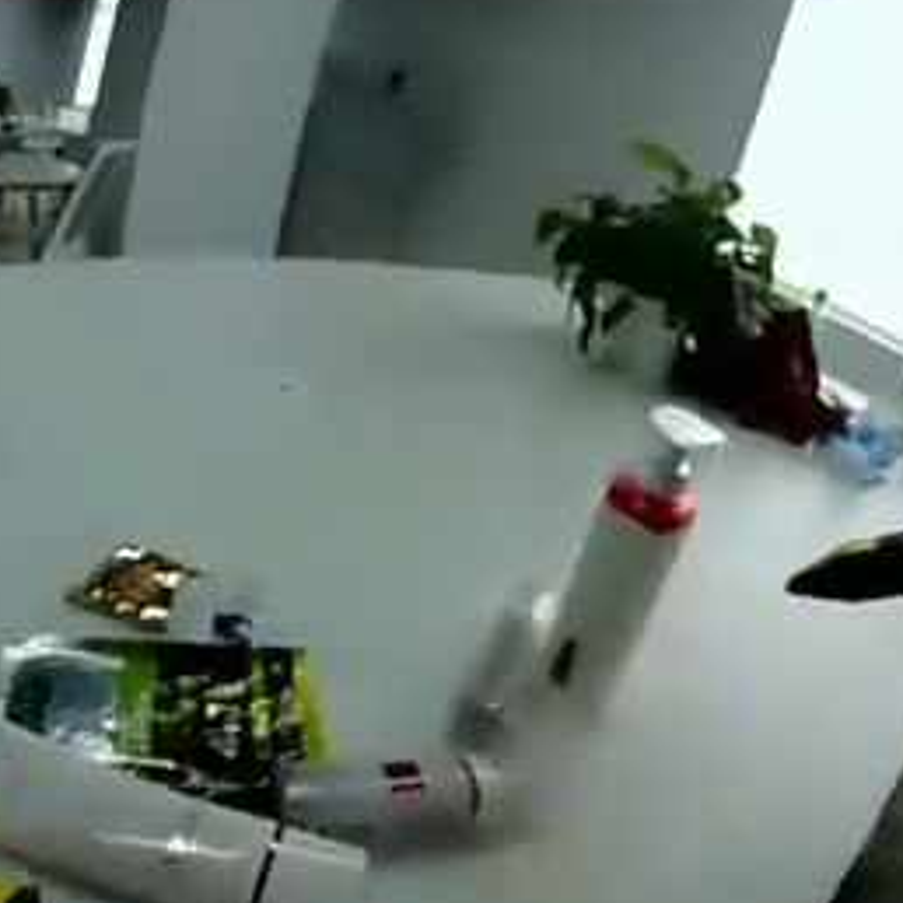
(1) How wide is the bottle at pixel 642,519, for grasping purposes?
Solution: about 4.3 cm
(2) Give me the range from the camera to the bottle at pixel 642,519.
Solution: about 34.0 cm
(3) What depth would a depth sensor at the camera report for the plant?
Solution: about 95.8 cm
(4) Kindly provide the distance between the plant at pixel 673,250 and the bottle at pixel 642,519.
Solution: about 77.0 cm
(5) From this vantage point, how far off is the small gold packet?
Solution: about 38.6 cm
